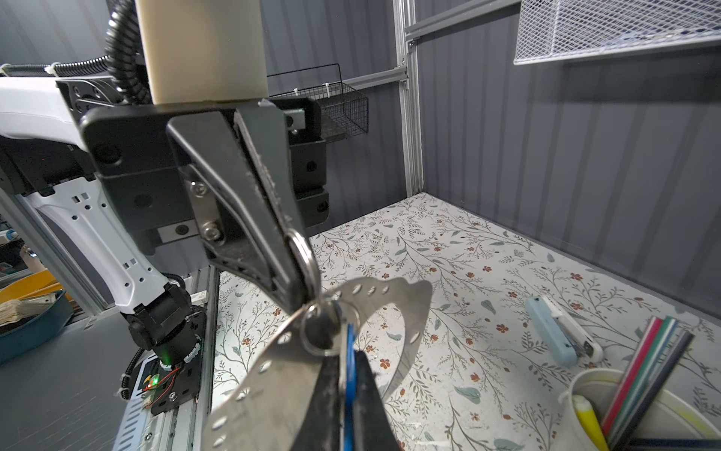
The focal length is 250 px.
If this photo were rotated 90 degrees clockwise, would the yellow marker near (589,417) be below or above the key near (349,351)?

Below

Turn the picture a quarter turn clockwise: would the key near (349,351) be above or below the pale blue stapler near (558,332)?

Above

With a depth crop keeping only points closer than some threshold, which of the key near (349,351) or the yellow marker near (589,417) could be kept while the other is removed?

The key

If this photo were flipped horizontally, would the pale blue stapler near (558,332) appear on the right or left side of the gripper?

Left

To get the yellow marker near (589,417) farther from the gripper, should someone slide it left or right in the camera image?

Right

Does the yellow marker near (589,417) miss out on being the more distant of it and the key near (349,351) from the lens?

No

